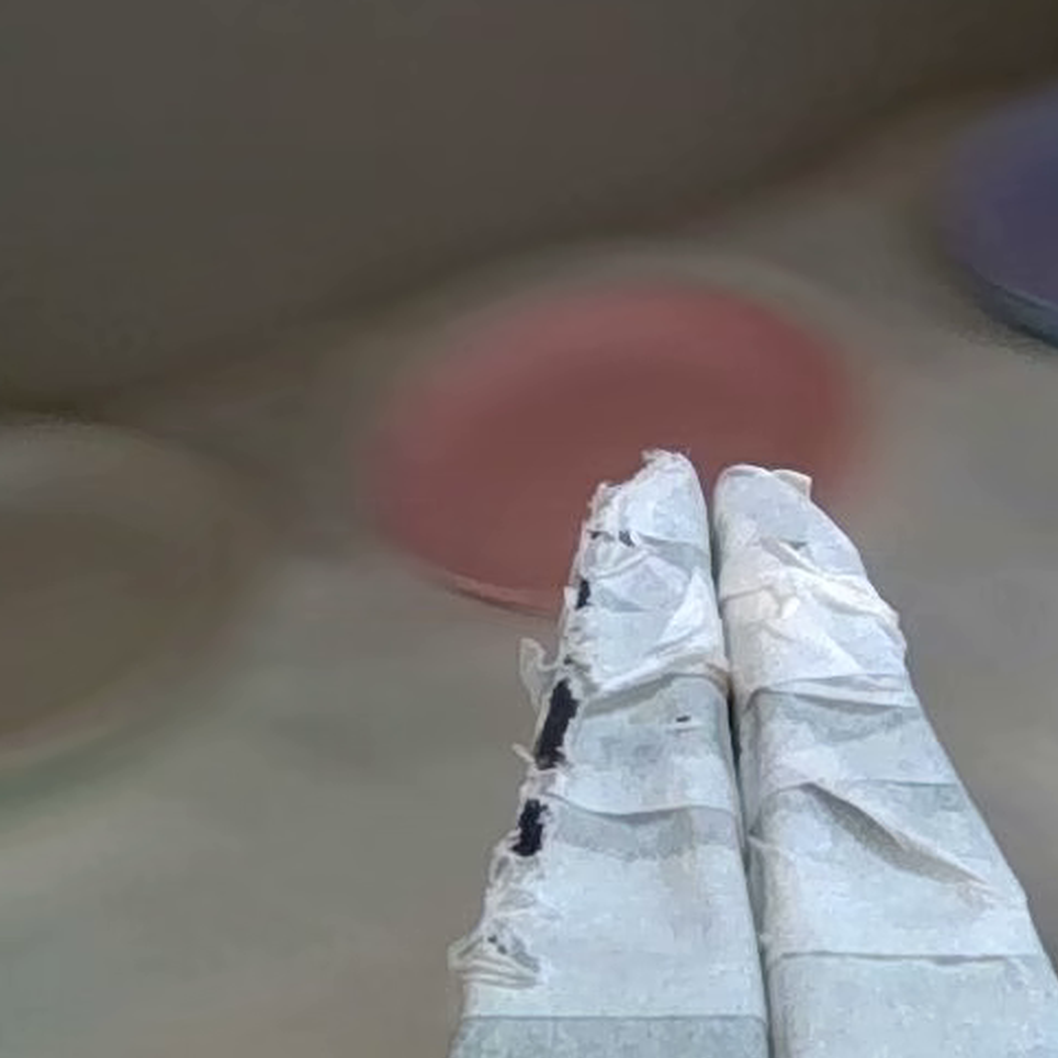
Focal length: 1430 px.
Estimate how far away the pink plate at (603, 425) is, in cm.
59.9
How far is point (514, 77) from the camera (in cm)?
68.0
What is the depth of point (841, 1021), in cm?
8.2
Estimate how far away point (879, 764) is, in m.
0.100
